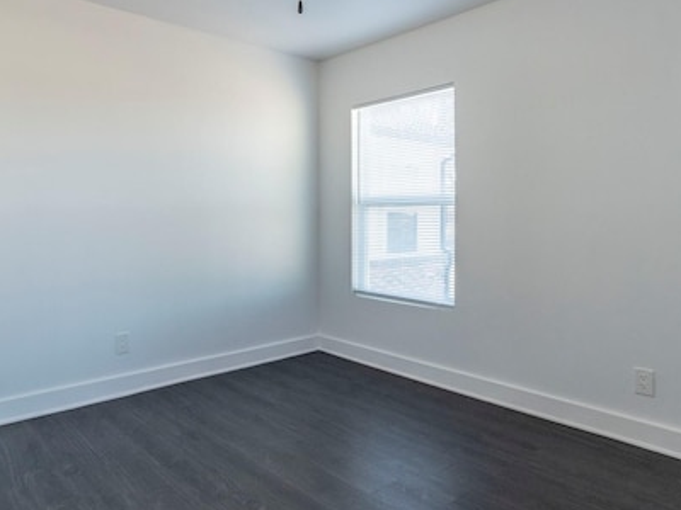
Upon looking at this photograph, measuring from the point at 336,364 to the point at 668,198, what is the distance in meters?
2.50

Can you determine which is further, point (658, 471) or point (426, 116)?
point (426, 116)

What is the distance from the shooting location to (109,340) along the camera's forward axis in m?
3.32

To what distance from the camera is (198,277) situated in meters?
3.78

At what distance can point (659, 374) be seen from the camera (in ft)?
9.49

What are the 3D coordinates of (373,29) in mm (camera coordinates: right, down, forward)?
(232, -1645, 3745)

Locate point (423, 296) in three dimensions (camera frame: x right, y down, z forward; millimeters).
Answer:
(591, 299, 3952)

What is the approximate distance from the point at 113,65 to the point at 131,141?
1.67 feet

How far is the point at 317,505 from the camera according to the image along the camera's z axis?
2.24 m

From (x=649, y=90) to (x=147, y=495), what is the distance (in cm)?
313

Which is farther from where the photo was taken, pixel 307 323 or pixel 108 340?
pixel 307 323

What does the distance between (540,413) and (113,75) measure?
3.41 meters

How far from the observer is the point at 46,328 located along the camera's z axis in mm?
3038

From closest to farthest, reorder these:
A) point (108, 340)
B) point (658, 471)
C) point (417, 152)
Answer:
point (658, 471) < point (108, 340) < point (417, 152)

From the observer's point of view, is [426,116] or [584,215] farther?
[426,116]

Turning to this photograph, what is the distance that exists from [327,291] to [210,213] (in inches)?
52.1

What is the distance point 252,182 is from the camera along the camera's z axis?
4.11 metres

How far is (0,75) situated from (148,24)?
105cm

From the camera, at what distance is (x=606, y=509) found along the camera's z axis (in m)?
2.31

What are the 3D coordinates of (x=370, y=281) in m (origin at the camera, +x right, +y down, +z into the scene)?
(0.23, 0.21, 4.33)

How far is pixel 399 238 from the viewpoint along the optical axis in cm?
411

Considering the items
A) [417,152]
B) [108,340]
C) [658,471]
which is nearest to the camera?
[658,471]

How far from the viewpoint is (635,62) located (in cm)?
286
